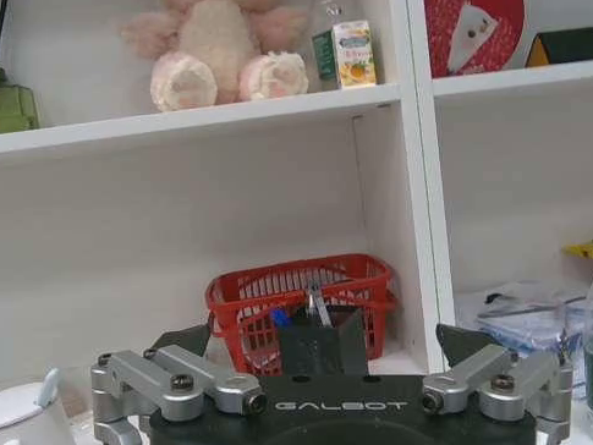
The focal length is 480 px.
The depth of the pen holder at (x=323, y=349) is 47.9 cm.
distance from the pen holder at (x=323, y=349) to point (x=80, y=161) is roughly 47.9 cm
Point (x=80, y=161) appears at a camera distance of 71.9 cm.
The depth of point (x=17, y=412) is 41.3 cm.
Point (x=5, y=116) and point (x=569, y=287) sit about 90.8 cm from each other.
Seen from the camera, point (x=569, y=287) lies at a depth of 79.2 cm.
